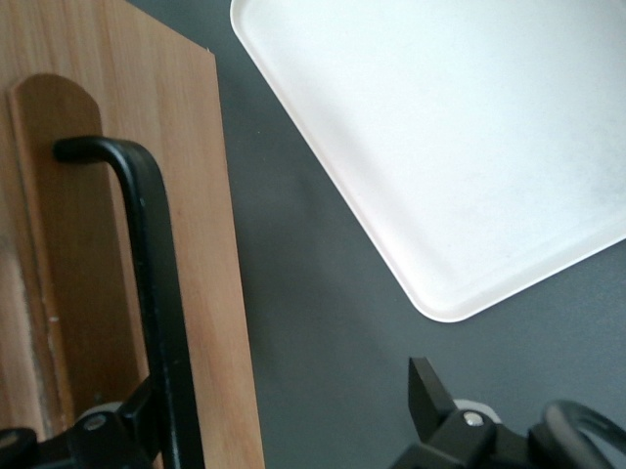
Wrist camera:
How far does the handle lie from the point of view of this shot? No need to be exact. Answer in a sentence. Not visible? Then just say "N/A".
Looking through the camera, the handle is about 11 centimetres away.
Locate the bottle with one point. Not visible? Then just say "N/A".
N/A
